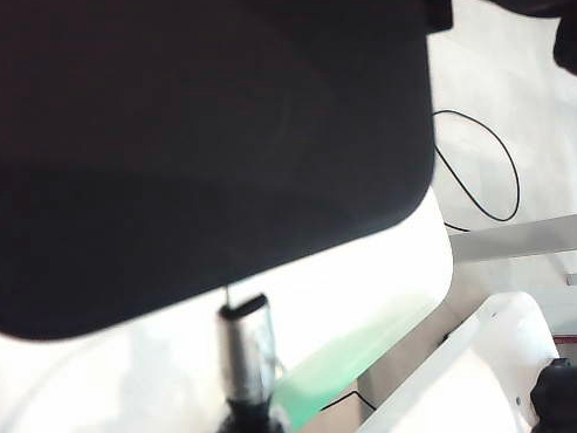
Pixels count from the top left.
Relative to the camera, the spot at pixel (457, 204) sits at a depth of 1691 mm.
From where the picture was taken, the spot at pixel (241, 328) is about 95 mm away.
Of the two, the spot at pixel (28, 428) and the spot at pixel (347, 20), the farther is the spot at pixel (28, 428).
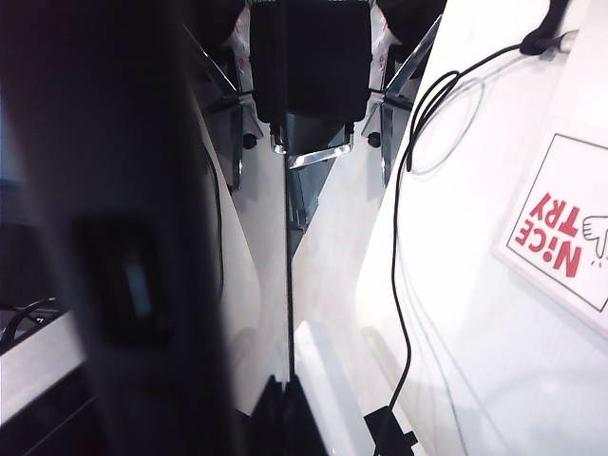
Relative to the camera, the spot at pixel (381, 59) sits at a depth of 1805 mm.
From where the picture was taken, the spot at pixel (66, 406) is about 148 mm away.
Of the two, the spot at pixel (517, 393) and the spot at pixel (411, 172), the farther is the spot at pixel (411, 172).
